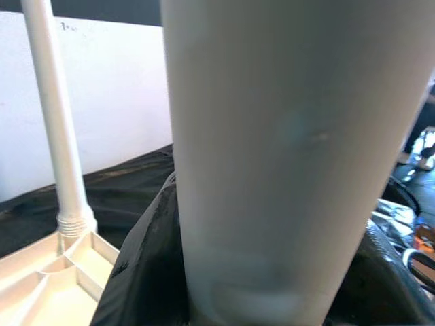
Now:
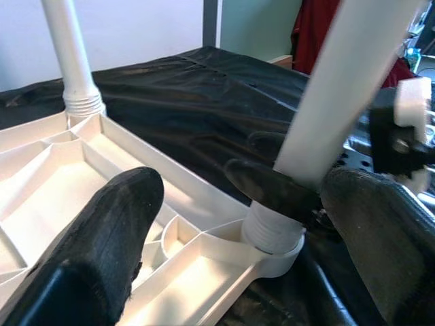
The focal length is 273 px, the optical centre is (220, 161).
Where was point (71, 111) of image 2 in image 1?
[64, 232]
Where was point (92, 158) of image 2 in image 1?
[86, 284]
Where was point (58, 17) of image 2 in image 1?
[62, 158]
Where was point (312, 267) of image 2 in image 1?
out of view
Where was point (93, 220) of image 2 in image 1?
on the gripper
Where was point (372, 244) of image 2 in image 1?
on the gripper
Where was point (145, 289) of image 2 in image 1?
out of view
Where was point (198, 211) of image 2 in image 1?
out of view
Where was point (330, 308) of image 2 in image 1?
out of view
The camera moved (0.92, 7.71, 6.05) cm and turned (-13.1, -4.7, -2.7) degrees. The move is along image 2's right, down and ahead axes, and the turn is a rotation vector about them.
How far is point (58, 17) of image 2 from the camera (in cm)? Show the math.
Same point in image 1: (62, 158)
Lens distortion: small
With the camera's turn undone = (62, 158) rotated by (13.1, 4.7, 2.7) degrees = (88, 89)
Parallax in y = 89 − 17 = 72 px
Pixels from centre = 89 − 161 = -72 px
Depth = (focal length × move down − pixels from centre × move ahead) ÷ parallax = (273 × 7.71 − (-72) × 6.05) ÷ 72 = (2104.83 − (-435.6)) ÷ 72 = 2540.43 ÷ 72 = 35.3 cm
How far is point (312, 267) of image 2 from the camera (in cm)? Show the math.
Same point in image 1: out of view, so can't triangulate
Depth ≈ 27.0 cm
